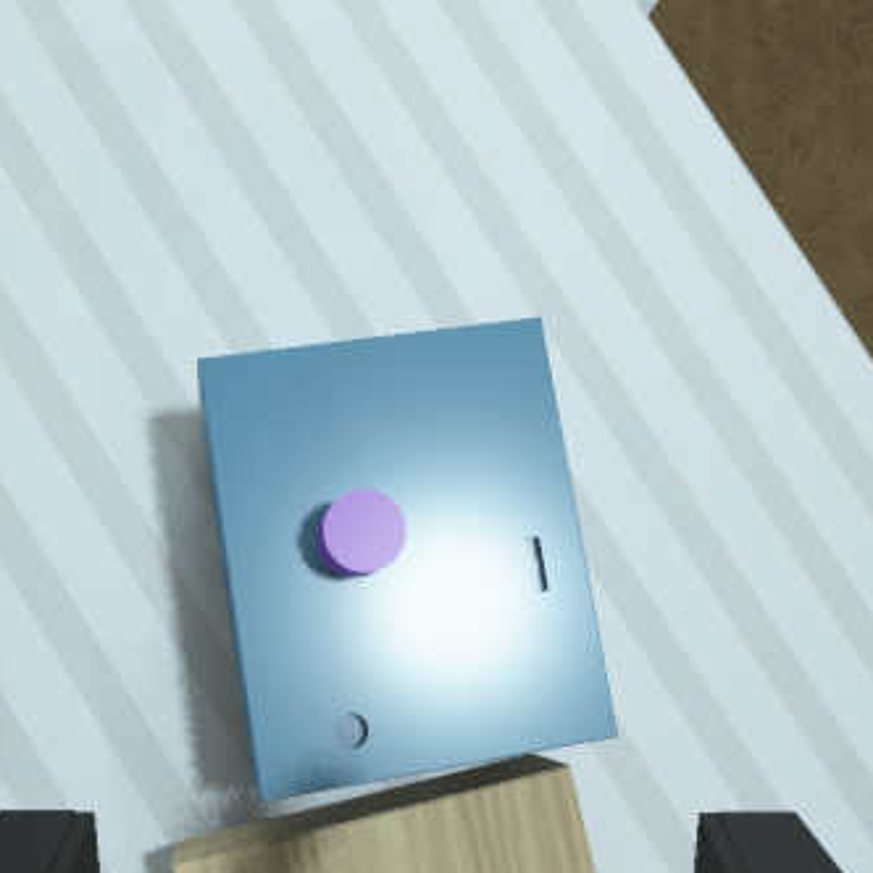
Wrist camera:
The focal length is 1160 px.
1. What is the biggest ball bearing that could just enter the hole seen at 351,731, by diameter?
0.3 inches
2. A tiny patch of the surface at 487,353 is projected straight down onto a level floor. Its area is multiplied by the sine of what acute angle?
90 degrees
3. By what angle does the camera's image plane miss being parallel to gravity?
75 degrees
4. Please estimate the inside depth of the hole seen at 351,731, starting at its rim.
0.2 inches
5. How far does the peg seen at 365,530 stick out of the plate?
0.8 inches
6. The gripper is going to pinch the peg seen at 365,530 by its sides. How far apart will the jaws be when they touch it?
0.8 inches
